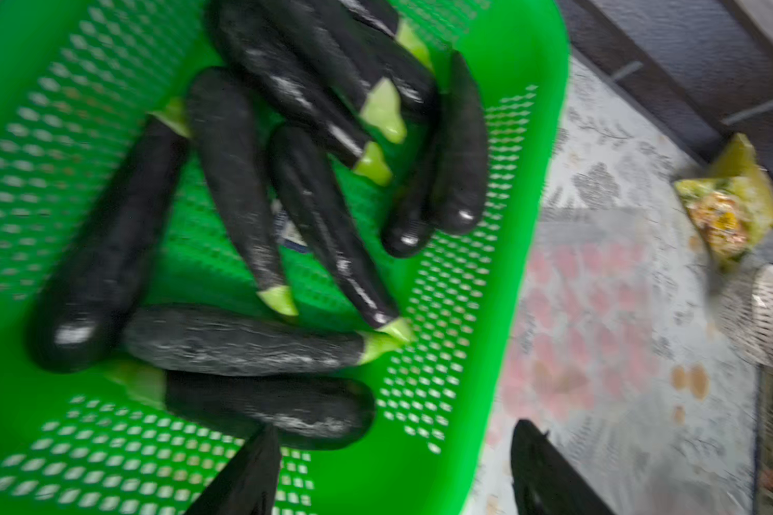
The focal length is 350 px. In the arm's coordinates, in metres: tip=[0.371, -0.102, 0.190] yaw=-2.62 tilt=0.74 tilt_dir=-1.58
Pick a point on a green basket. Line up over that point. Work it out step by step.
Green basket: at (30, 461)
Going straight down, the gripper lands at: (298, 355)
Gap right in the image ≈ -0.115 m
Gap up in the image ≈ -0.029 m
Image right, in the arm's axes = (cos(yaw), sin(yaw)) = (cos(-2.62), sin(-2.62)) = (-0.867, -0.498)
Image up, in the arm's axes = (-sin(yaw), cos(yaw)) = (0.498, -0.867)
Move = gap right × image right + gap up × image up = -0.115 × (-0.867, -0.498) + (-0.029) × (0.498, -0.867) = (0.085, 0.082) m
Goal = tip + move = (0.371, -0.102) + (0.085, 0.082) = (0.456, -0.020) m
Length of the move = √(0.085² + 0.082²) = 0.118 m
Lined up before the move (within 0.02 m)? 0.118 ≥ 0.02, so no
